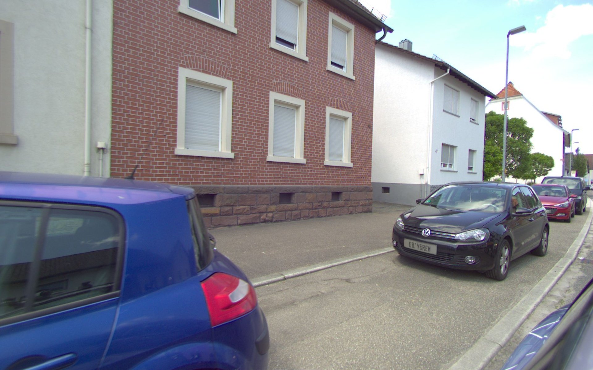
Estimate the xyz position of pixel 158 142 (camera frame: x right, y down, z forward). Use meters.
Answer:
(-2.81, -0.78, 6.42)

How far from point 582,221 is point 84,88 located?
16797mm

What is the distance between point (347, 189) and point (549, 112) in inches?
1842

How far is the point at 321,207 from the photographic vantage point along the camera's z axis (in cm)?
985

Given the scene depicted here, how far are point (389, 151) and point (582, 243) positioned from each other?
9.83 meters

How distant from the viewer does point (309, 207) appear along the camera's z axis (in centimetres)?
940

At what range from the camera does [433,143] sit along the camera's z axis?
49.5ft

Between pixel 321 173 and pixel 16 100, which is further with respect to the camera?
pixel 321 173

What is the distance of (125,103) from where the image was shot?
5.97m

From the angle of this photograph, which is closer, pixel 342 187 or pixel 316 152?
pixel 316 152

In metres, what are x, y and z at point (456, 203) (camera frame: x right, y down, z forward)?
(3.10, 0.40, 5.78)

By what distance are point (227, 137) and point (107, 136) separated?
2.58 m

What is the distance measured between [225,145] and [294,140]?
2.42 metres

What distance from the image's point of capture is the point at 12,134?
4865mm

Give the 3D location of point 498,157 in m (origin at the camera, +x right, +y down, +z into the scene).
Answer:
(13.74, -1.56, 20.49)

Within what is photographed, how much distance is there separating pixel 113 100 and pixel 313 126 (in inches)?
215

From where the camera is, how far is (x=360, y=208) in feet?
36.7

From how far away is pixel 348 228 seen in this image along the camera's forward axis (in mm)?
8029

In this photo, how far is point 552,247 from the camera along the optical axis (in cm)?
702

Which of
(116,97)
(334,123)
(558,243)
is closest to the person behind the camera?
(116,97)

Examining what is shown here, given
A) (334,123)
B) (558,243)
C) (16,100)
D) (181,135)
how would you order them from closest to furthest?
1. (16,100)
2. (181,135)
3. (558,243)
4. (334,123)

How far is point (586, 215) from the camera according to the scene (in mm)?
14242

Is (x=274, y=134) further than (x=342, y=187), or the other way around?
(x=342, y=187)
